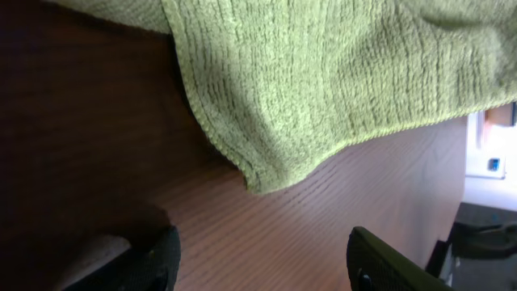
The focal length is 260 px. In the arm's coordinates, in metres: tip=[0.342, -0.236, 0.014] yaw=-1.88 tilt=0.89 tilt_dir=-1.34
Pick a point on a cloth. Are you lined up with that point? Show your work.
Cloth: pixel (317, 75)
Where the gripper would land, going straight down: (212, 221)
Error right in the image ≈ 0.063 m
Error up in the image ≈ 0.072 m
Image right, in the arm's axes = (cos(yaw), sin(yaw)) = (cos(-1.88), sin(-1.88)) = (-0.304, -0.953)
Image up, in the arm's axes = (-sin(yaw), cos(yaw)) = (0.953, -0.304)
Move = error right × image right + error up × image up = 0.063 × (-0.304, -0.953) + 0.072 × (0.953, -0.304) = (0.049, -0.082) m
New position = tip + move = (0.342, -0.236) + (0.049, -0.082) = (0.391, -0.318) m
Distance to move = √(0.049² + (-0.082)²) = 0.096 m
Lined up (within 0.02 m)? 0.096 ≥ 0.02, so no
